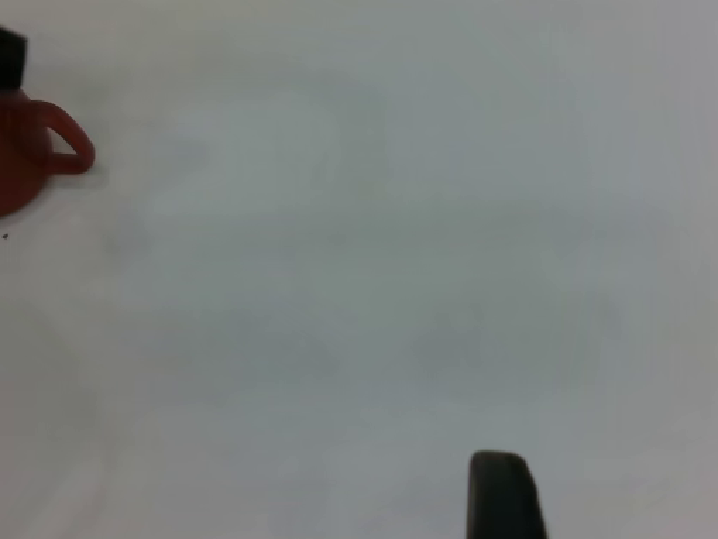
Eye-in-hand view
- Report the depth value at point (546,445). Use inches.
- 19.0 inches
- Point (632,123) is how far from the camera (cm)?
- 59.1 centimetres
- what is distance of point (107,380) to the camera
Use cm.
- 51.2 centimetres
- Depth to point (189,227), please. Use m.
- 0.562 metres
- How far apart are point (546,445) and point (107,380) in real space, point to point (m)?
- 0.258 metres
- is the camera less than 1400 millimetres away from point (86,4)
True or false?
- true
